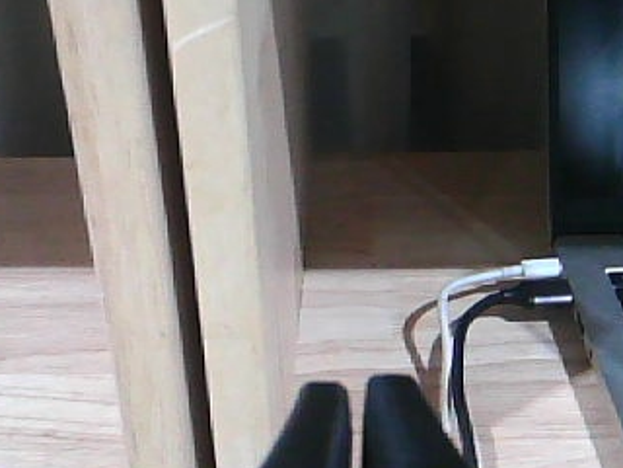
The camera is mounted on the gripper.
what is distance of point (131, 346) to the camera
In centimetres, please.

approx. 26.4 centimetres

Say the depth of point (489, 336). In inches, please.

approx. 15.8 inches

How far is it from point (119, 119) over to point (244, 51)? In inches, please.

approx. 1.4 inches

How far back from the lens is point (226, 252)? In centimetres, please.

approx. 25.7 centimetres

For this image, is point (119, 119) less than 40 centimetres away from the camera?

yes

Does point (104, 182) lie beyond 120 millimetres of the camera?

yes

